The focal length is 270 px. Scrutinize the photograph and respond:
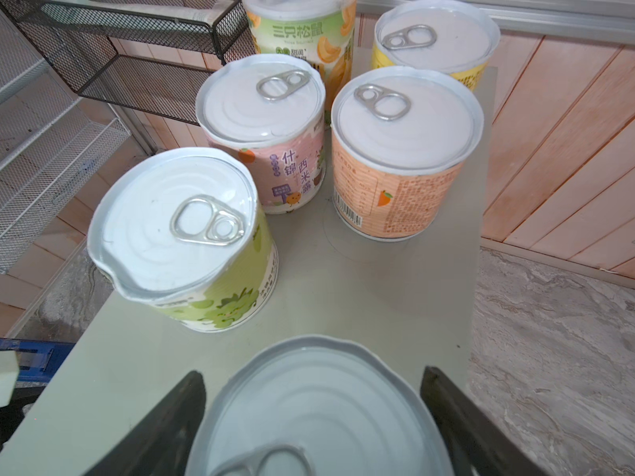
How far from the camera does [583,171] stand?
41.2 centimetres

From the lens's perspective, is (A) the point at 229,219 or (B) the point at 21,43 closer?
(A) the point at 229,219

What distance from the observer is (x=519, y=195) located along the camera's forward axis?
1.582ft

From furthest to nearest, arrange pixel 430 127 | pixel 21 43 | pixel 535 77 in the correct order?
pixel 21 43 > pixel 535 77 > pixel 430 127

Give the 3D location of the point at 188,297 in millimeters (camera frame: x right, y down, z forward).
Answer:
(-52, 22, 106)

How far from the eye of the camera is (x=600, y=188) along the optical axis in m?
0.424

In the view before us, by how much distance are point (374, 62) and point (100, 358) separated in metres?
0.239

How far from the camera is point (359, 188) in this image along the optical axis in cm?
14.3

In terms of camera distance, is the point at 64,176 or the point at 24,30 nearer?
the point at 24,30

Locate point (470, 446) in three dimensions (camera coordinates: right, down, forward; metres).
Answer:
(0.038, 0.049, 0.069)

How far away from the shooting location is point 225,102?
0.151 m

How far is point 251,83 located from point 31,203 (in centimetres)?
60.1

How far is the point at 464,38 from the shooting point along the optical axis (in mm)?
166

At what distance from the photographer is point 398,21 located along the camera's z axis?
6.97 inches

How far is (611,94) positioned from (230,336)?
0.489 metres

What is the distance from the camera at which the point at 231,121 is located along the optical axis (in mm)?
144

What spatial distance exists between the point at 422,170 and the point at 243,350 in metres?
0.128
